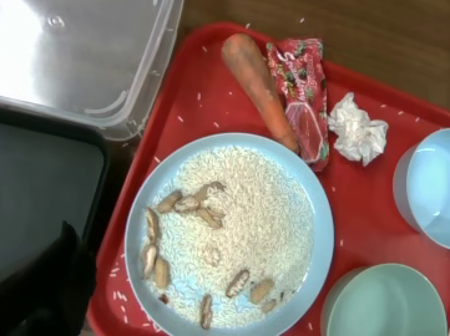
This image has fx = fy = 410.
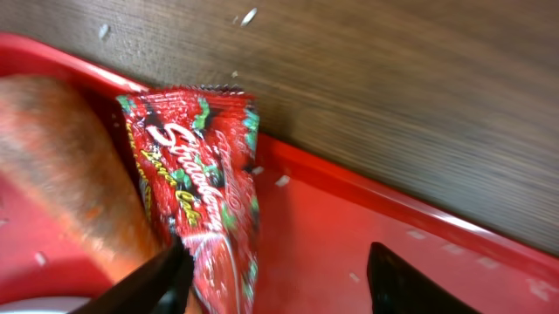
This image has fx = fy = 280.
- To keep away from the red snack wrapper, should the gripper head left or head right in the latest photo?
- right
